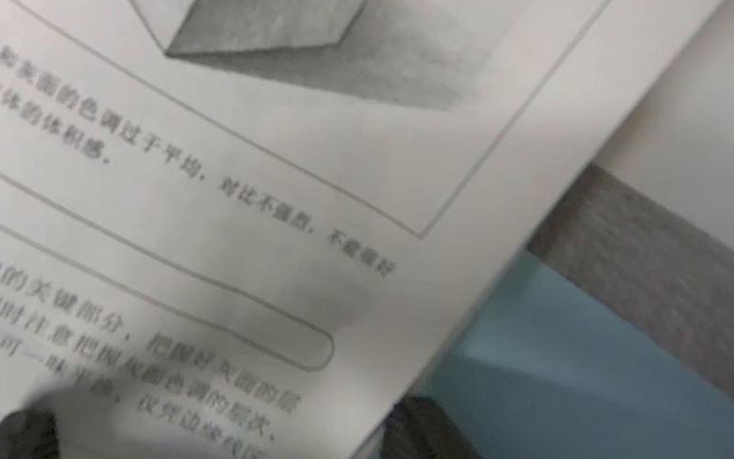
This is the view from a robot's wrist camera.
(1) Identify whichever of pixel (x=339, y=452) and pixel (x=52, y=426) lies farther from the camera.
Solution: I think pixel (x=339, y=452).
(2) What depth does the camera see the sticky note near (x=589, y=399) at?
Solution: It's 0.104 m away.
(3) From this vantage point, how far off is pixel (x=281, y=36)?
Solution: About 0.078 m.
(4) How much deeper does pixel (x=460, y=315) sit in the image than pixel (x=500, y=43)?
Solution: Around 0.024 m deeper.
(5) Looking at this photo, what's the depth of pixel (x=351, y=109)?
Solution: It's roughly 0.087 m from the lens.
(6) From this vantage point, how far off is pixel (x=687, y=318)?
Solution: I'd say 0.098 m.
